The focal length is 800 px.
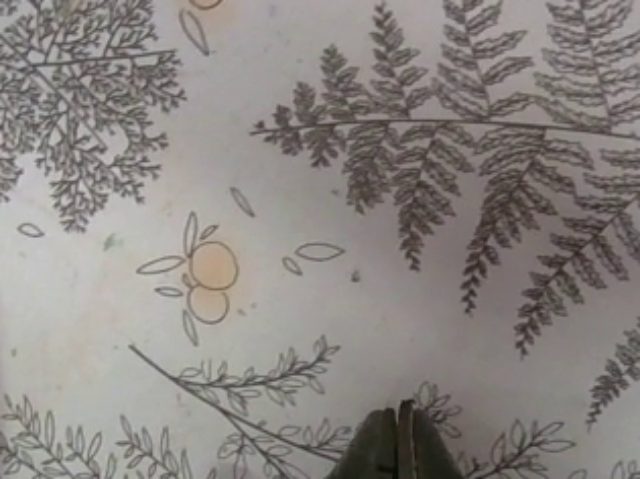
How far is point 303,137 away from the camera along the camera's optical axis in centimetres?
15.5

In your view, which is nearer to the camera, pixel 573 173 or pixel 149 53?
pixel 573 173

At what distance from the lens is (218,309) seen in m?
0.161

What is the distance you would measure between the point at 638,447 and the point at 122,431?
0.104 m

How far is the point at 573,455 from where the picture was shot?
0.142 meters

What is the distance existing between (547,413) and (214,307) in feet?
0.224

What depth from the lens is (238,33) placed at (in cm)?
15.7

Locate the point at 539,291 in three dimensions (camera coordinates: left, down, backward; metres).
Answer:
(-0.040, 0.009, -0.143)

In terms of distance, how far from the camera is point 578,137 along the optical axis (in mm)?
140

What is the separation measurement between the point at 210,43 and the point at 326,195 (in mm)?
37

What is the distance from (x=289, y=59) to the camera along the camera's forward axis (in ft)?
0.508

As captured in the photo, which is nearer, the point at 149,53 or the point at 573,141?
the point at 573,141

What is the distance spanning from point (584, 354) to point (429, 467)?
4.9cm

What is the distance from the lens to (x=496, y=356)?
0.477 feet

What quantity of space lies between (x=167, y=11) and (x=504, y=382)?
0.314 ft

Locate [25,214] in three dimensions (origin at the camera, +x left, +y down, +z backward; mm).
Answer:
(60, -5, -173)

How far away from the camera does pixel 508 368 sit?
14.5 cm

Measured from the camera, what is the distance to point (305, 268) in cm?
15.6

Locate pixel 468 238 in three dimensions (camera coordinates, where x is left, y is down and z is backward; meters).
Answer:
(-0.027, 0.000, -0.146)

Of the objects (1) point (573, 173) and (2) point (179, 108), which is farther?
(2) point (179, 108)
